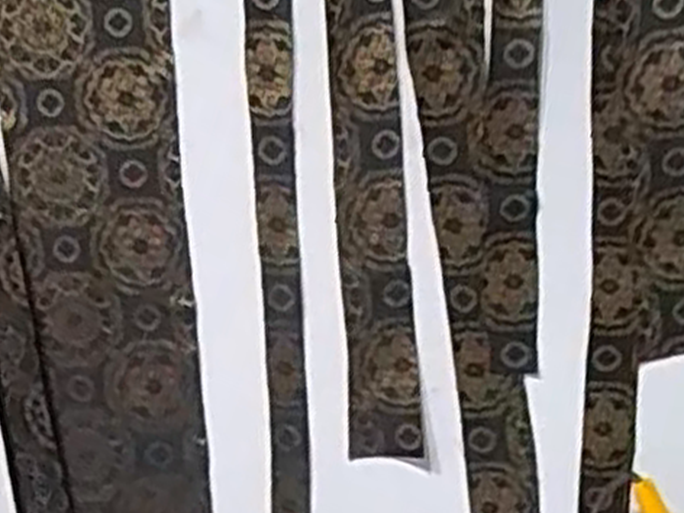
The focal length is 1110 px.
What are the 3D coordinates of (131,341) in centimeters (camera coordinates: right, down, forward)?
(-14.0, 5.6, 73.0)

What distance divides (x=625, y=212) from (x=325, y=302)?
0.645ft

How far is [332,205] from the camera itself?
0.712 metres

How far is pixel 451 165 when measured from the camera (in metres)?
0.702

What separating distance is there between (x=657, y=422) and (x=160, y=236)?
0.351m

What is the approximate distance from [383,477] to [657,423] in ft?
0.609

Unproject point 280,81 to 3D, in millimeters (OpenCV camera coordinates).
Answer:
(-39, -110, 700)

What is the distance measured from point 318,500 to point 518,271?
0.205 metres

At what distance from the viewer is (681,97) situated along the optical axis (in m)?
0.693

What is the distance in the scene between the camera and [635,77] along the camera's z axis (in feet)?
2.268

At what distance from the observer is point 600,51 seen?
0.691m

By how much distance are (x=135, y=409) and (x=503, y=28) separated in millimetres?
342

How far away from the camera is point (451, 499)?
73.4 centimetres

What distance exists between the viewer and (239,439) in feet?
2.421

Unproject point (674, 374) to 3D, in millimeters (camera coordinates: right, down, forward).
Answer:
(214, 77, 729)

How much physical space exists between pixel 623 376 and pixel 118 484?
343 millimetres

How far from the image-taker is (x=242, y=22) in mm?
696

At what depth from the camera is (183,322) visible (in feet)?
2.387
